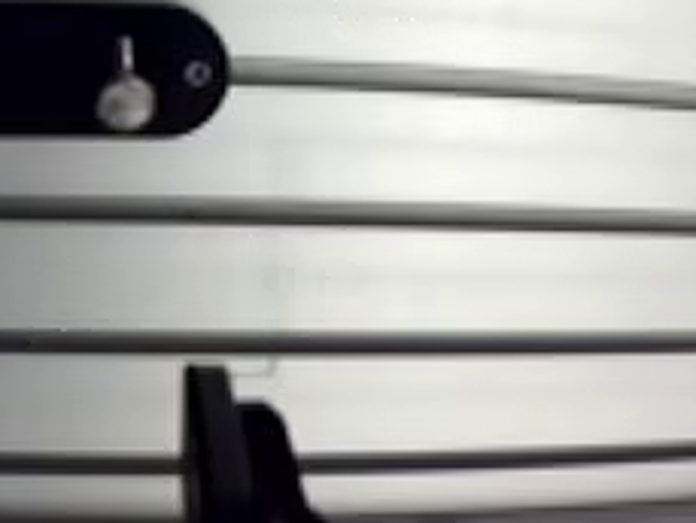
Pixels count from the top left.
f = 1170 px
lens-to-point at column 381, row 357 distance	445 millimetres
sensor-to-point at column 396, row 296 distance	438 millimetres
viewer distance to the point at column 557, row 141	435 millimetres
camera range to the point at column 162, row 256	413 millimetres
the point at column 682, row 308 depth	470 millimetres
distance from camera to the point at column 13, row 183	392 millimetres
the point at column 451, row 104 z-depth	421 millimetres
